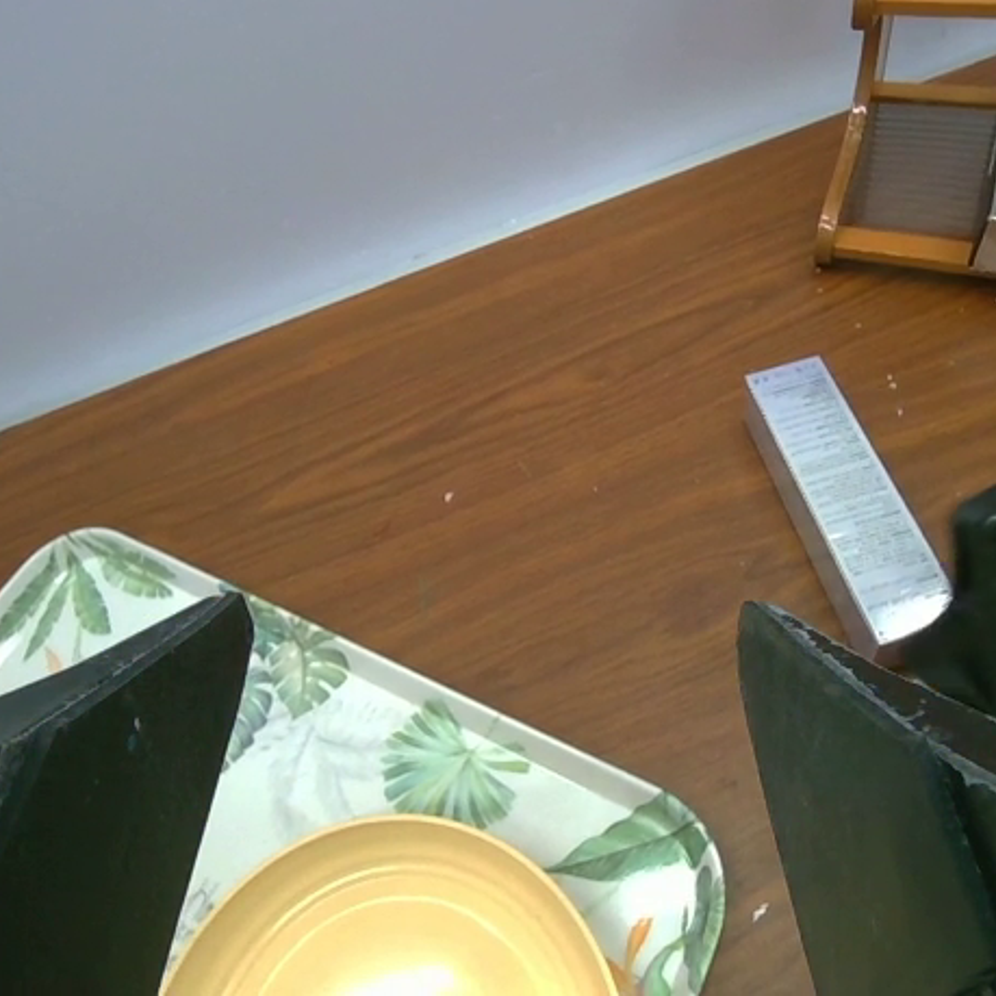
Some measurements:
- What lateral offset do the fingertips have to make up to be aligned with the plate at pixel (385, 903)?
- In the left-right direction, the plate at pixel (385, 903) is displaced from the claw by 5.8 cm left.
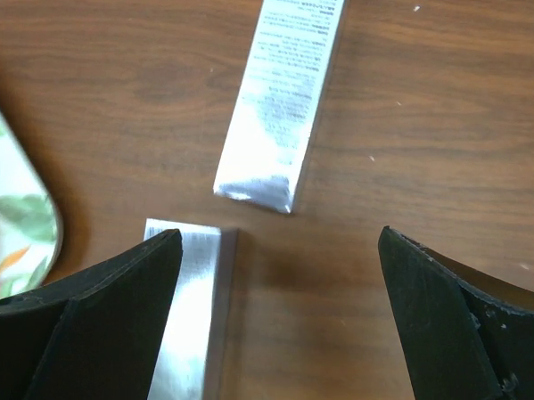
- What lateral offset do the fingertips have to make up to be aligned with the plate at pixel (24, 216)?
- In the left-right direction, the plate at pixel (24, 216) is displaced from the claw by 17.4 cm left.
